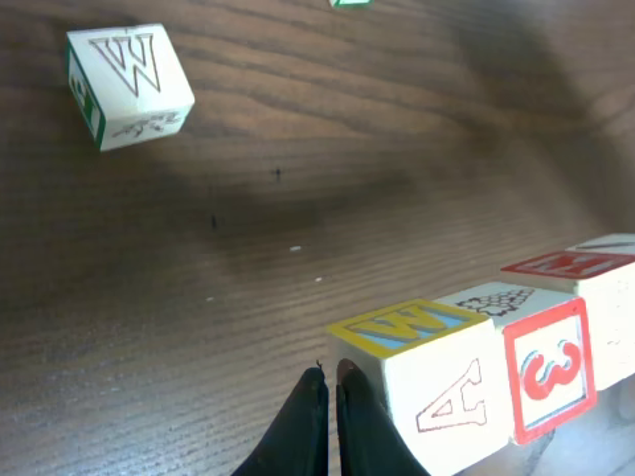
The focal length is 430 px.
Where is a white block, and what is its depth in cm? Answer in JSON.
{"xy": [127, 81], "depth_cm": 13.7}
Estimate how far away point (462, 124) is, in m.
0.272
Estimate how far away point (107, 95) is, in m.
0.133
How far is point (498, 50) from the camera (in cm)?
30.9
